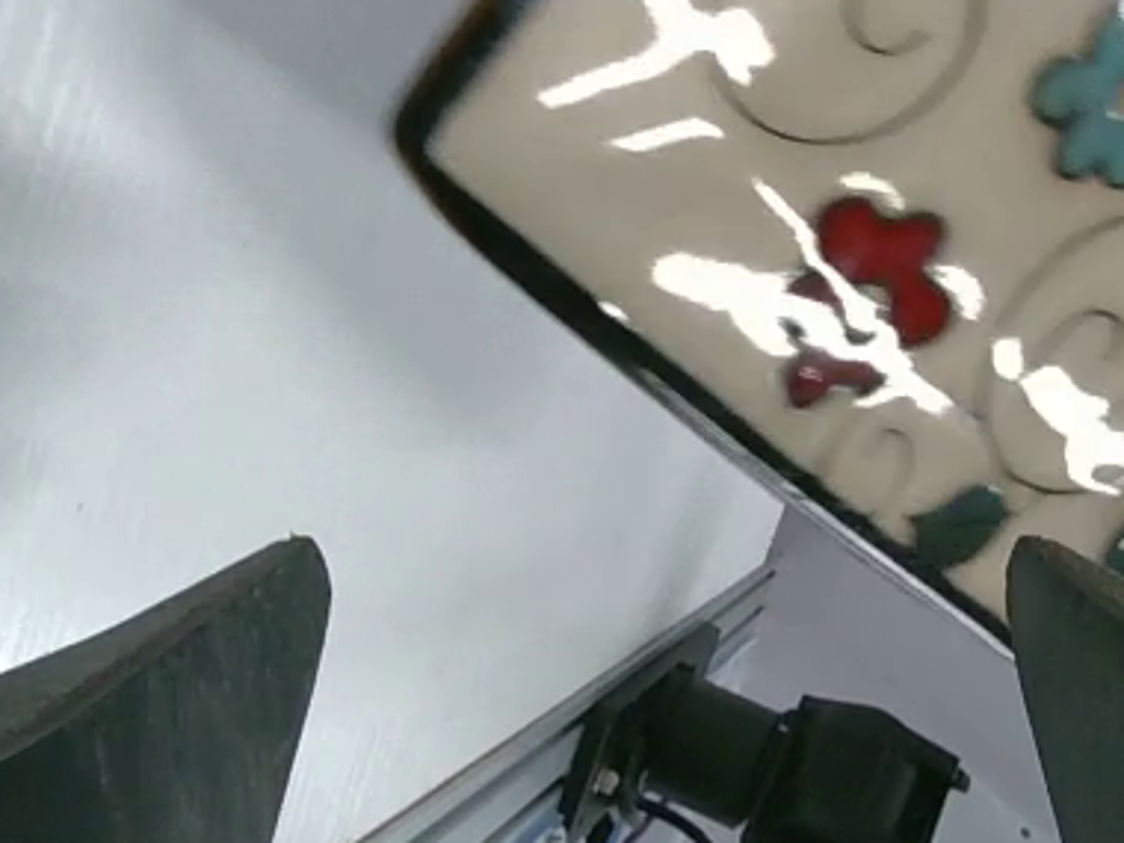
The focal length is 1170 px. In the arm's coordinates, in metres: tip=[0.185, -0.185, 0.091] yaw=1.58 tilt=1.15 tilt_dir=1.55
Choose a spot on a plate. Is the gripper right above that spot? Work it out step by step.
Plate: pixel (921, 99)
Where the gripper would land: (156, 361)
Error right in the picture ~ 0.077 m
Error up in the picture ~ 0.021 m
Picture right, in the arm's axes = (cos(yaw), sin(yaw)) = (cos(1.58), sin(1.58)) = (-0.009, 1.000)
Picture up, in the arm's axes = (-sin(yaw), cos(yaw)) = (-1.000, -0.009)
Move = error right * picture right + error up * picture up = 0.077 * (-0.009, 1.000) + 0.021 * (-1.000, -0.009) = (-0.022, 0.077) m
Goal = tip + move = (0.185, -0.185) + (-0.022, 0.077) = (0.163, -0.108) m
Distance to move = sqrt((-0.022)**2 + 0.077**2) = 0.080 m
Lined up (within 0.02 m)? 0.080 >= 0.02, so no
